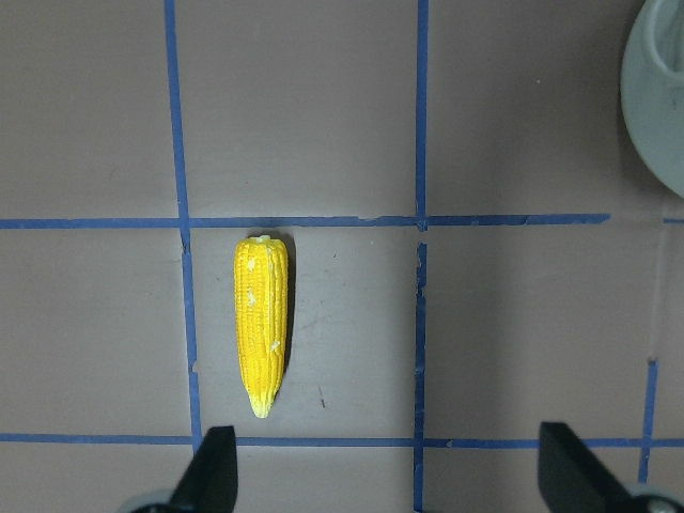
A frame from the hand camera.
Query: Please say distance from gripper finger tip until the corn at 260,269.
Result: approx. 32.3 cm
